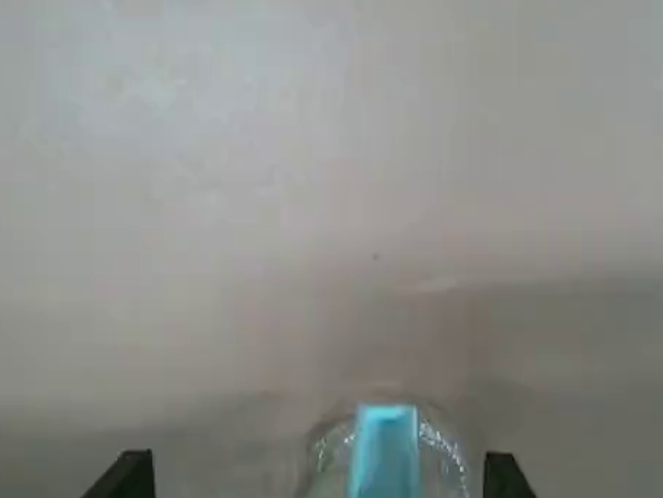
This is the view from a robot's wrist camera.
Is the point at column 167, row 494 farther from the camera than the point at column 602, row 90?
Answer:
Yes
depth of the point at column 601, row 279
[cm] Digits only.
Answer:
24
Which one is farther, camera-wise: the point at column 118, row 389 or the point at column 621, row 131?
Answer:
point at column 118, row 389
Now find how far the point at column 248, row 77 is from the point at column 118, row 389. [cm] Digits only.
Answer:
16
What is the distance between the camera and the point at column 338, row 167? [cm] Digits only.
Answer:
25
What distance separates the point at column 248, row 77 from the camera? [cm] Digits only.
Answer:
25
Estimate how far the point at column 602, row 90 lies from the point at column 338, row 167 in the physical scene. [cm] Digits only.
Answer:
11
